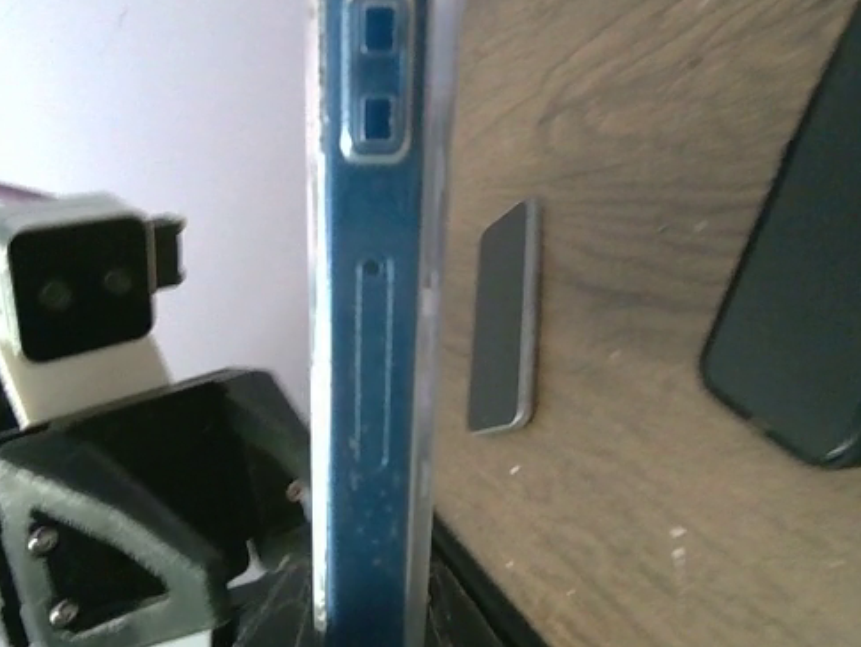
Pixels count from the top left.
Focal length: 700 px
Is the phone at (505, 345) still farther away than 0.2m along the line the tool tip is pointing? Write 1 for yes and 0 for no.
1
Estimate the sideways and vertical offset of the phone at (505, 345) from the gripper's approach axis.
Shift 8.6cm to the right and 10.6cm down.
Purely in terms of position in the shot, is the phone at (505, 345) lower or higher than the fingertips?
In the shot, the phone at (505, 345) appears higher than the fingertips.
